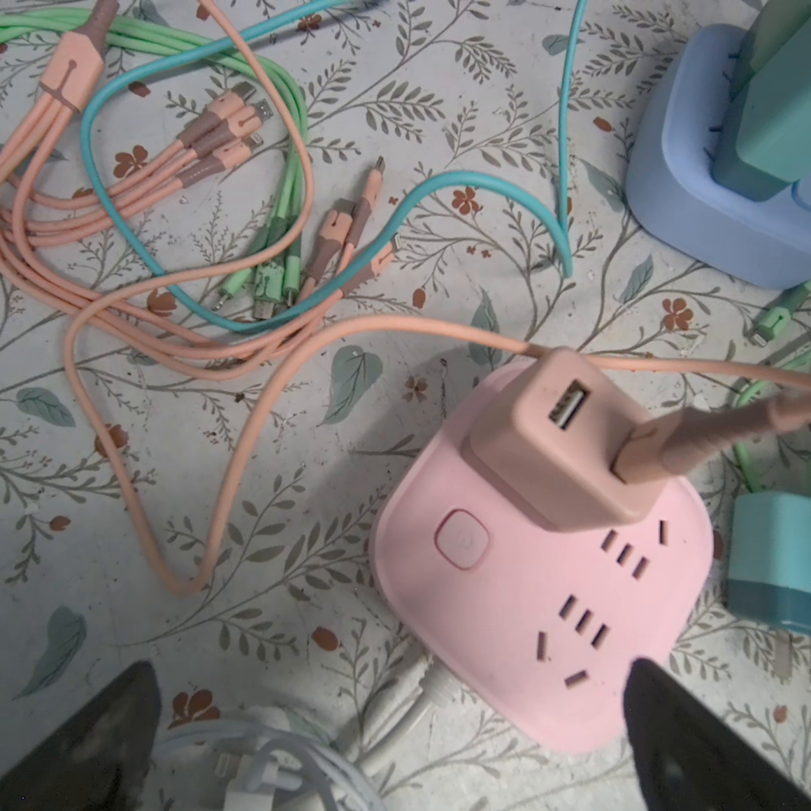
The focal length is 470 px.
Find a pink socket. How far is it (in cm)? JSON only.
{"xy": [539, 618], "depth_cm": 14.7}
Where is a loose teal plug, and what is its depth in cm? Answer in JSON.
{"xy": [809, 572], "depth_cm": 16.5}
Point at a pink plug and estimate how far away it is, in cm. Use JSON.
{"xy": [575, 451], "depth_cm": 11.0}
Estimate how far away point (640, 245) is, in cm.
21.9
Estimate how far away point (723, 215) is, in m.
0.193
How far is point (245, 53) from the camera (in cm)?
17.0
